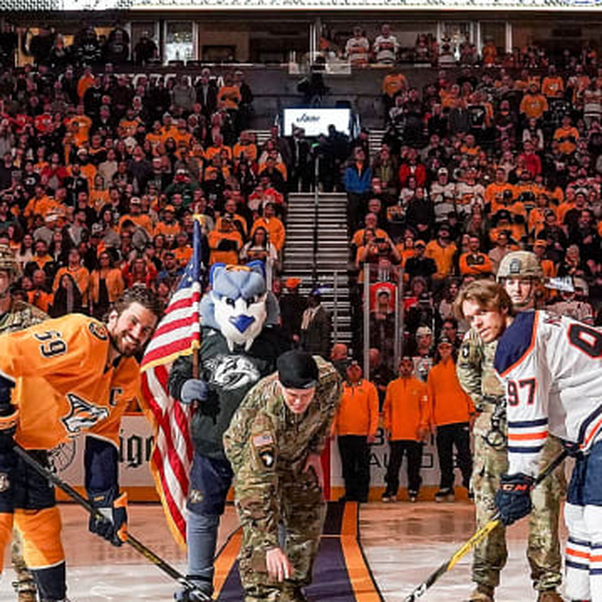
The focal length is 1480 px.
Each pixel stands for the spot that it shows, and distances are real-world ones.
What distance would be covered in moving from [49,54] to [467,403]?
17.5m

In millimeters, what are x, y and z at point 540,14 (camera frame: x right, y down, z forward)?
(6171, -7377, 38271)

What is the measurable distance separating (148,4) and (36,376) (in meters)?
29.7

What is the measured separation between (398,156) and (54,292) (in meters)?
8.42

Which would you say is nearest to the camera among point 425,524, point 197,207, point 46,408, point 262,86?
point 46,408

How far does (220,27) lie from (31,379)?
108 feet

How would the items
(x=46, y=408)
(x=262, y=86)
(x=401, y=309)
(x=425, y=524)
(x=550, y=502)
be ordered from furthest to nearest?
(x=262, y=86) > (x=401, y=309) > (x=425, y=524) > (x=550, y=502) > (x=46, y=408)

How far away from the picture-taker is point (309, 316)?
17.9 meters

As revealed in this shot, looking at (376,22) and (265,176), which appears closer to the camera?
(265,176)

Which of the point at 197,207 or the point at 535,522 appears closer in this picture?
the point at 535,522

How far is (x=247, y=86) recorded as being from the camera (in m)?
29.8

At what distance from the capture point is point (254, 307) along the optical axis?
908 cm

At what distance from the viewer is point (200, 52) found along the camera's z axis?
129 ft

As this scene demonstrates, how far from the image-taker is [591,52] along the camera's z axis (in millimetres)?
33708

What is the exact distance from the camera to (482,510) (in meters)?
9.50

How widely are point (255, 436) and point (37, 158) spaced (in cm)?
1881

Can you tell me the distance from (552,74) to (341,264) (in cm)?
1050

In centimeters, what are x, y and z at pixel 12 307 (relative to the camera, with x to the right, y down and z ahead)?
(-183, 4, 937)

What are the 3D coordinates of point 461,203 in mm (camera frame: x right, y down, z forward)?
(2564, -1548, 23625)

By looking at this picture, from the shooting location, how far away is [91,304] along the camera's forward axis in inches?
769

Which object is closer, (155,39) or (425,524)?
(425,524)

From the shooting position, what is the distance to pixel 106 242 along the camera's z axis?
21.0 m

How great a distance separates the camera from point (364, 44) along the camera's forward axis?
32.6 meters
